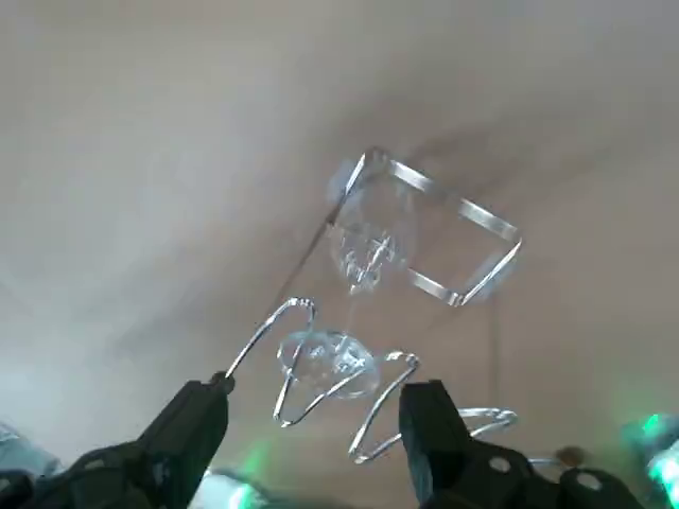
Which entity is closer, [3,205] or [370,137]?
[370,137]

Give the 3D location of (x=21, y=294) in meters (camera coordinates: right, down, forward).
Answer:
(-0.615, 0.068, 0.779)

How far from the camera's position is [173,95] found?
45.3 cm

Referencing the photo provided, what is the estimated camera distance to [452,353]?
0.58m

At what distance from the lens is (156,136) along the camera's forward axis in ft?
1.61

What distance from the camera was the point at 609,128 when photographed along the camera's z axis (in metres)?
0.36

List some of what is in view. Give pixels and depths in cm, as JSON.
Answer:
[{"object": "goblet", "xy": [361, 249], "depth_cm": 51.1}, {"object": "holder", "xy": [441, 190], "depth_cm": 43.8}]

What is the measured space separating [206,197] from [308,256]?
0.15 meters

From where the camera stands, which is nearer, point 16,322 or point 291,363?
point 291,363

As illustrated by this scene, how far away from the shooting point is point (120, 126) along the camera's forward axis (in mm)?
495

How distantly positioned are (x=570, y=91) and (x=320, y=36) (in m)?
0.23

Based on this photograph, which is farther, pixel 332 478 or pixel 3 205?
pixel 332 478

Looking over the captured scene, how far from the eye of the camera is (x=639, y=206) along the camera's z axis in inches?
15.53

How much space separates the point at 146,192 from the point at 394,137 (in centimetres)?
34.1

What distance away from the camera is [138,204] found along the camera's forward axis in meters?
0.56

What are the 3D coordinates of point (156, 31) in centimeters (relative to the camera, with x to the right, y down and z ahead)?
(-19.0, -23.3, 41.5)

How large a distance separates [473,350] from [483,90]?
0.34m

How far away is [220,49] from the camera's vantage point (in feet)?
1.34
